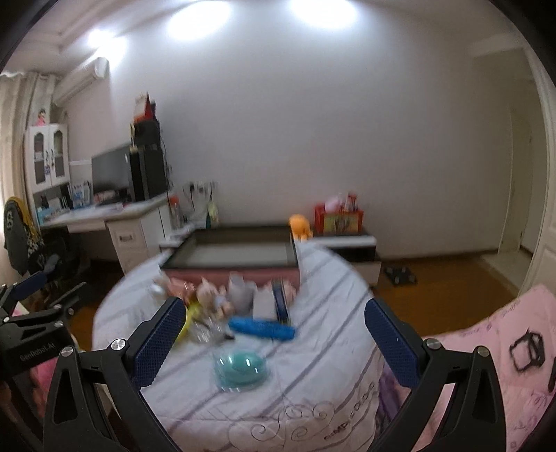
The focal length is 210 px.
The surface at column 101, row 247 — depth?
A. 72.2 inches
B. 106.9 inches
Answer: A
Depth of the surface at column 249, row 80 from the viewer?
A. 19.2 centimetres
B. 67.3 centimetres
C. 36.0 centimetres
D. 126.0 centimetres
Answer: D
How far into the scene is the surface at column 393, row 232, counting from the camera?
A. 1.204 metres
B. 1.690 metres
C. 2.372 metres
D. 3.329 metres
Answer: B
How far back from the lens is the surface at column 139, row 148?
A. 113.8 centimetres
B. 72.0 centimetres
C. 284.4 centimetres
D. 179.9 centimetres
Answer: A
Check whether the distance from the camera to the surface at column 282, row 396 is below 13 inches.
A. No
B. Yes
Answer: B
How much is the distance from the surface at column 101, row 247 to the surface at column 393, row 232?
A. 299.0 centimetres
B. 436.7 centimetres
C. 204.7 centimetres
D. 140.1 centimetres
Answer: A
